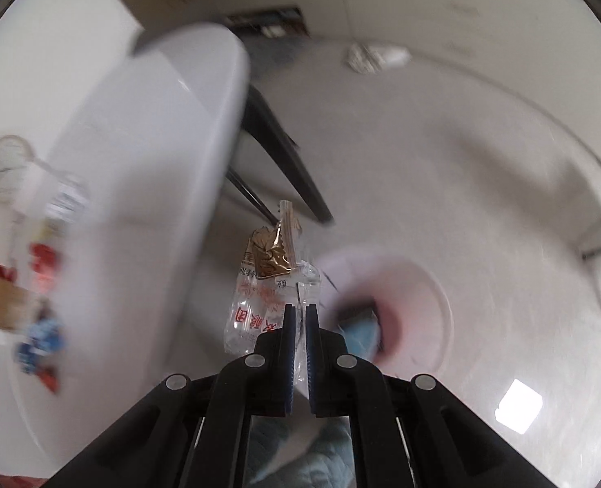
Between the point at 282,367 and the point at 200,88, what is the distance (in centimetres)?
35.0

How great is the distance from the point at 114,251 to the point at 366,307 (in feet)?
1.59

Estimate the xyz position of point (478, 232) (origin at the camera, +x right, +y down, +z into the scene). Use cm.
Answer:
(68.2, -4.7, 78.6)

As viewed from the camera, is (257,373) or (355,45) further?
(355,45)

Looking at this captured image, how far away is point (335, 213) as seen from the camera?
3.181 feet

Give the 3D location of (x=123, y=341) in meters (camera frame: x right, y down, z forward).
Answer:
(-0.164, 0.090, 0.178)

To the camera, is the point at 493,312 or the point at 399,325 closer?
the point at 399,325

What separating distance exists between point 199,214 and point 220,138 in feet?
0.27

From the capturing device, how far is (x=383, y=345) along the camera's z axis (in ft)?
1.58

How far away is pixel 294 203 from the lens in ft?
3.39

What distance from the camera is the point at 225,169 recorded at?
0.21 m

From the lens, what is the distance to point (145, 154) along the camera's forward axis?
0.26m

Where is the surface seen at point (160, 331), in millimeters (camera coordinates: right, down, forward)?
(-112, 69, 170)

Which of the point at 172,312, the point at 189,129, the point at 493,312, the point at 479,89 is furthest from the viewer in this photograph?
the point at 479,89

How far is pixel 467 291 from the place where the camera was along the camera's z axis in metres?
0.73

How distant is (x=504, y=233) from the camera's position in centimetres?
75.0

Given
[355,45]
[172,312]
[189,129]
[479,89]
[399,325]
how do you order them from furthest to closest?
[355,45]
[479,89]
[399,325]
[189,129]
[172,312]

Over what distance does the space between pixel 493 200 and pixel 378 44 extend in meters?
1.30

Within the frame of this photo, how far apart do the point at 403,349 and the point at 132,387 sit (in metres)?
0.46

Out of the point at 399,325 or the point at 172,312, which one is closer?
the point at 172,312

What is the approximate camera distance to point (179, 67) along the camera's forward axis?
1.125 ft

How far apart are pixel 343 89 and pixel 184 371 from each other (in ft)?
5.39

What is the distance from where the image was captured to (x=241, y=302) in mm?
162
